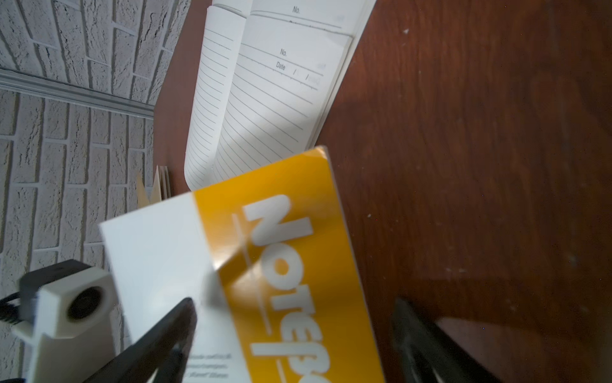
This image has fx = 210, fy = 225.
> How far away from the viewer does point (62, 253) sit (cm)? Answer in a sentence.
The estimated depth of point (62, 253) from the camera is 55 centimetres.
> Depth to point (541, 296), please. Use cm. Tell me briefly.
The z-distance from the camera to point (541, 296) is 6 centimetres.
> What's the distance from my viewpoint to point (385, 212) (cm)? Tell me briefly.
The range from the camera to point (385, 212) is 10 centimetres.
